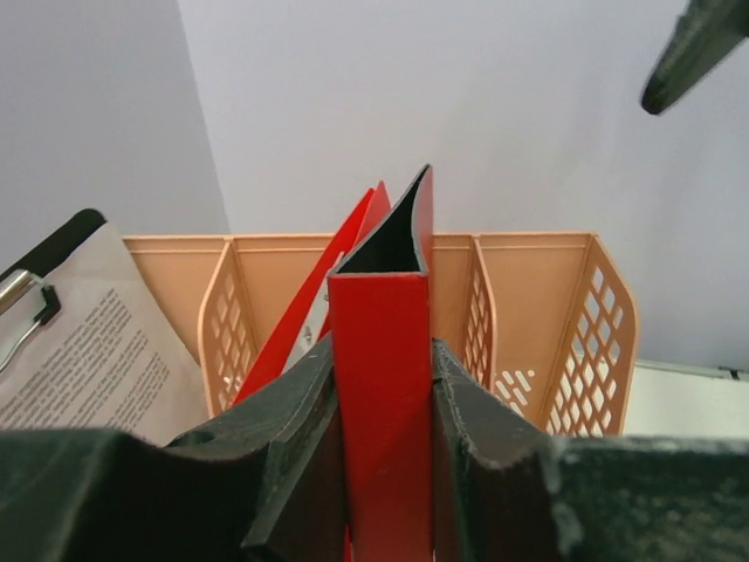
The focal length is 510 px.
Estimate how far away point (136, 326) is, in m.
0.32
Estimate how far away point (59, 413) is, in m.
0.27
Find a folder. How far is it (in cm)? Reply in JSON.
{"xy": [379, 280], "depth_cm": 9.7}
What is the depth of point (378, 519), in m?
0.11
